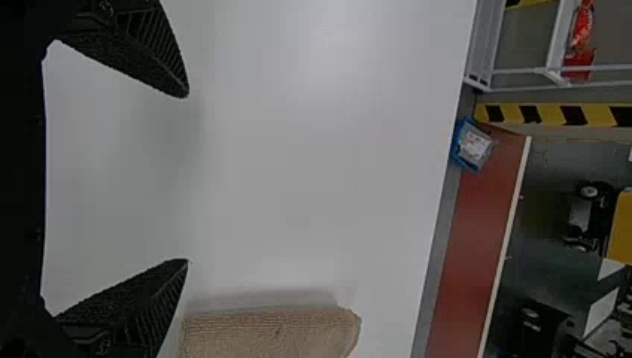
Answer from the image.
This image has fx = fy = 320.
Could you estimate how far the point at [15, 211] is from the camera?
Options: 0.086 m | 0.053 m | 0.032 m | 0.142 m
0.086 m

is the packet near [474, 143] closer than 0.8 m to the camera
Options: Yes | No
No

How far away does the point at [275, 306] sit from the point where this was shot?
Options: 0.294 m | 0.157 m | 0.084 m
0.294 m

